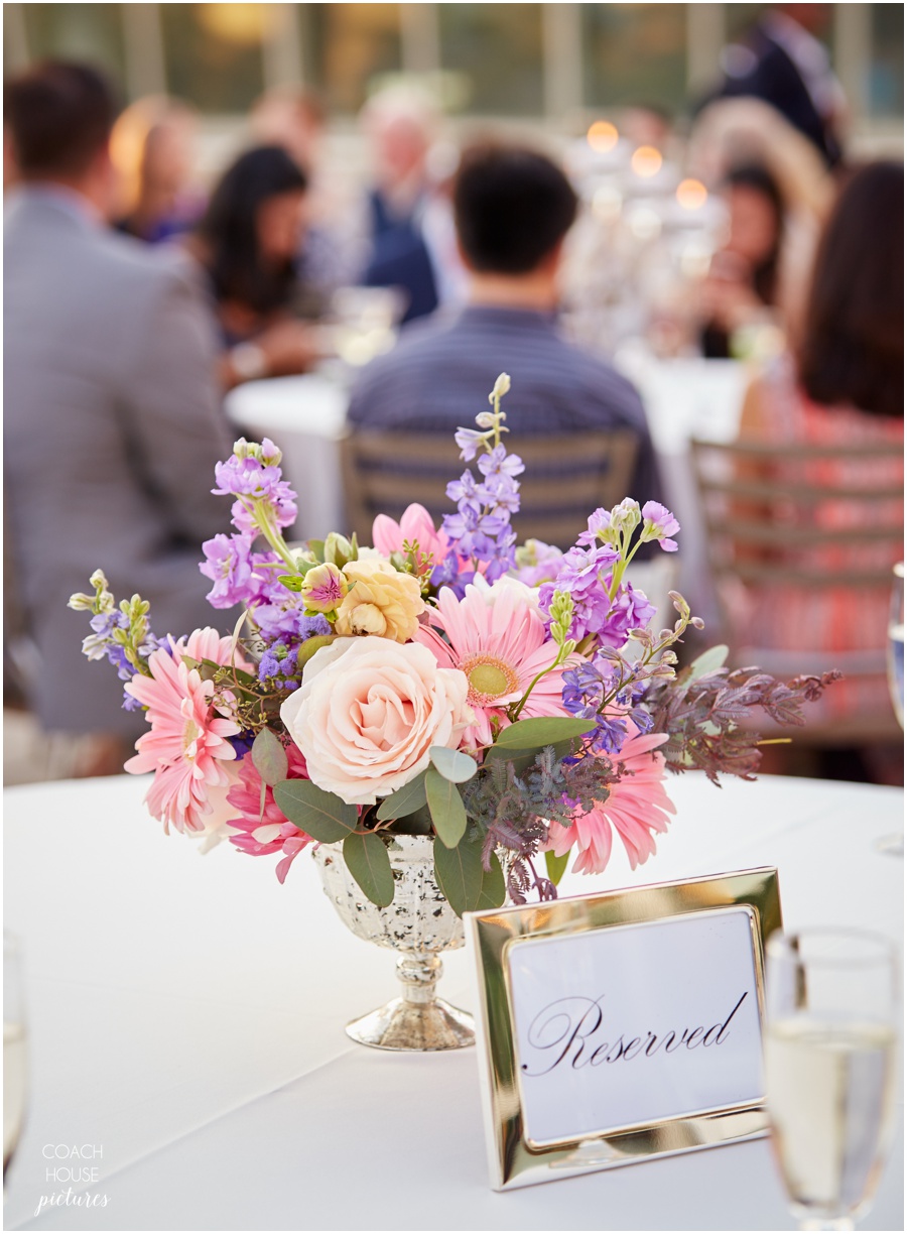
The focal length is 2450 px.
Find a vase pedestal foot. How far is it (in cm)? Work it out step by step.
Position in the image: (413, 1026)
Edges: (347, 1026), (473, 1026)
Span in the image = 473 - 347 = 126 px
Actual span ≈ 6.4 cm
Distance = focal length × actual span / span in the image = 2450 × 6.4 / 126 = 124.4 cm
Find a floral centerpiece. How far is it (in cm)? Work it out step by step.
Position in the image: (428, 689)
Edges: (89, 651), (817, 695)
Span in the image = √((817 - 89)² + (695 - 651)²) = 729 px
Actual span ≈ 34.2 cm
Distance = focal length × actual span / span in the image = 2450 × 34.2 / 729 = 114.9 cm
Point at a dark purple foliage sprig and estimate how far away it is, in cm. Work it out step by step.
Position in the image: (725, 715)
Edges: (660, 732), (840, 677)
Span in the image = √((840 - 660)² + (732 - 677)²) = 188 px
Actual span ≈ 8.9 cm
Distance = focal length × actual span / span in the image = 2450 × 8.9 / 188 = 116.0 cm
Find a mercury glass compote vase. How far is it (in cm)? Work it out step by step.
Position in the image: (412, 944)
Edges: (395, 836), (429, 1047)
Span in the image = √((429 - 395)² + (1047 - 836)²) = 214 px
Actual span ≈ 10.6 cm
Distance = focal length × actual span / span in the image = 2450 × 10.6 / 214 = 121.4 cm
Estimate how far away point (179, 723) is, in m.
1.16
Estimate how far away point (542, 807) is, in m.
1.12
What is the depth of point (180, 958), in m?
1.36
